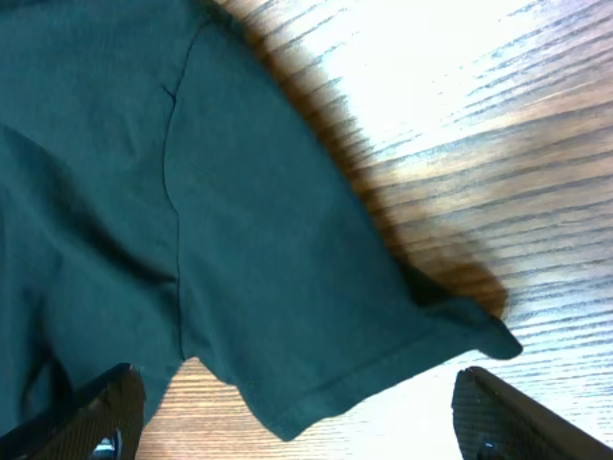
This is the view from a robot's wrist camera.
What is the lateral distance, with direction, from the gripper tips to the cloth at (x=121, y=219)?
Left by 9.2 cm
Along the approach direction, how far is the cloth at (x=121, y=219) past the fingertips?
Around 13.3 cm
